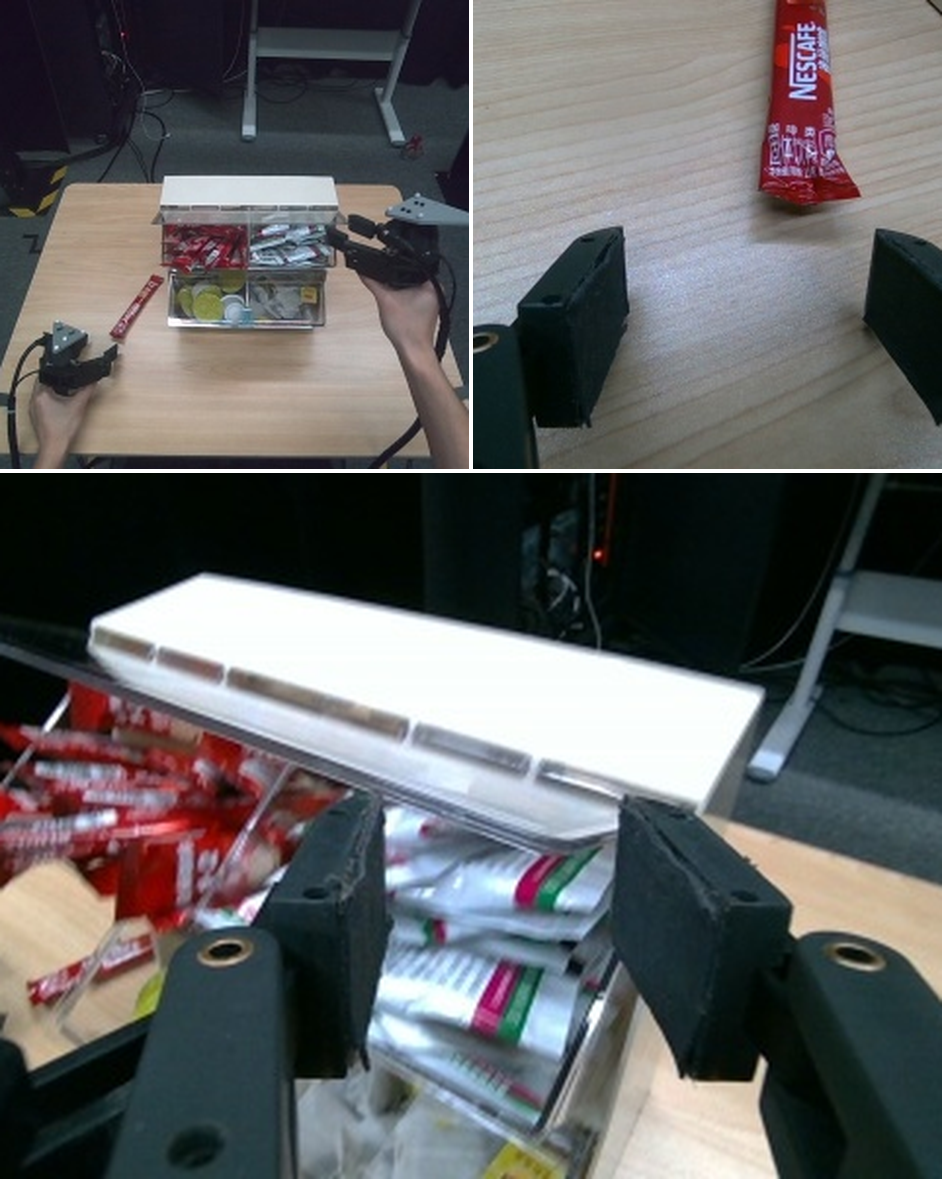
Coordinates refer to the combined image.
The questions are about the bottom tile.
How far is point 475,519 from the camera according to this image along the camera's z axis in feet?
4.676

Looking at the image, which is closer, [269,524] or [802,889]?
[802,889]

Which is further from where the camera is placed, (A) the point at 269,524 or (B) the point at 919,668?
(B) the point at 919,668

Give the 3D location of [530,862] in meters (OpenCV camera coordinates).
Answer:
(0.018, 0.011, 0.196)

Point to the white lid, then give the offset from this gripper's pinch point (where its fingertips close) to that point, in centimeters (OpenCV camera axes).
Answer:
(445, 707), offset (-1.3, -4.6, 8.8)

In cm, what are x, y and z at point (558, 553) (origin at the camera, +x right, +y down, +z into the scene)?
(23.6, -74.8, 176.1)

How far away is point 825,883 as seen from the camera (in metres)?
0.470

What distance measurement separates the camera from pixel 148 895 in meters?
0.200

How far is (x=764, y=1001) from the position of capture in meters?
0.075

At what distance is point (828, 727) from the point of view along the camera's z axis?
1.715 meters

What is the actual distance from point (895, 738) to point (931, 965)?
1503 mm

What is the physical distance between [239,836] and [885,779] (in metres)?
1.698

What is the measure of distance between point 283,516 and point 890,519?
1.421m

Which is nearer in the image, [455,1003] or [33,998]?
[455,1003]

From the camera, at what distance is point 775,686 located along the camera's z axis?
6.095ft

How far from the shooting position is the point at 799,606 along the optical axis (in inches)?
71.66

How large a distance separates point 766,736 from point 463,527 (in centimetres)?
93.4

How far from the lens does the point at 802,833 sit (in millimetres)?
1418
